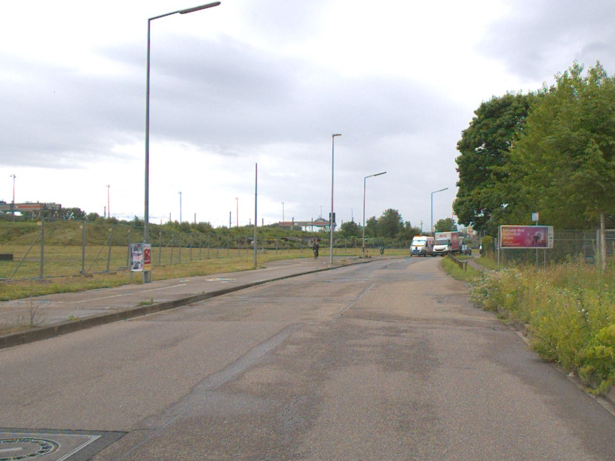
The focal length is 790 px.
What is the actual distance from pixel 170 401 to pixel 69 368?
8.02ft

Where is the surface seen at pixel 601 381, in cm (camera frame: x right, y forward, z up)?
(318, 832, -156)

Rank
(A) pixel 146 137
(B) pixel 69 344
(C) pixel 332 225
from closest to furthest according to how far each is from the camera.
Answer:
(B) pixel 69 344 < (A) pixel 146 137 < (C) pixel 332 225

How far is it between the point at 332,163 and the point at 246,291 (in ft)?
105

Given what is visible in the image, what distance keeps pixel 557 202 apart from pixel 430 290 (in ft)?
42.2

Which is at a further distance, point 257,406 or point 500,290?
point 500,290

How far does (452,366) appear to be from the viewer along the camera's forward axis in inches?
381

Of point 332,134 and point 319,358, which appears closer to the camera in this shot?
point 319,358

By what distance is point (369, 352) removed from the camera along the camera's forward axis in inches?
423

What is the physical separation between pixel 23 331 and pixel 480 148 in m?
59.0

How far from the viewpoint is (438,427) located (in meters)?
6.44

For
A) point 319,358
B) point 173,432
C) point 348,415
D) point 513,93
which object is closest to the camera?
point 173,432

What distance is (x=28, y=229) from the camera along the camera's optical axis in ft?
80.9

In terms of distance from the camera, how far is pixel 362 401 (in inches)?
291

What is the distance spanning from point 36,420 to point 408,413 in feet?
10.2

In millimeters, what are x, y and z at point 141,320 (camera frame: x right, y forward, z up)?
(-3098, 15210, -1609)

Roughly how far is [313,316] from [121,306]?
410 cm

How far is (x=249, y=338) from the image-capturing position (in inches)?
476

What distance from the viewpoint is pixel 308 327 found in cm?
1356

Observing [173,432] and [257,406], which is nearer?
[173,432]

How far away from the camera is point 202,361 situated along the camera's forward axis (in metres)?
9.85

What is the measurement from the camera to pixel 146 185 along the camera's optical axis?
26.6 m

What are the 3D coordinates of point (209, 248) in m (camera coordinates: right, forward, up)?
(-7.37, 60.86, -1.32)
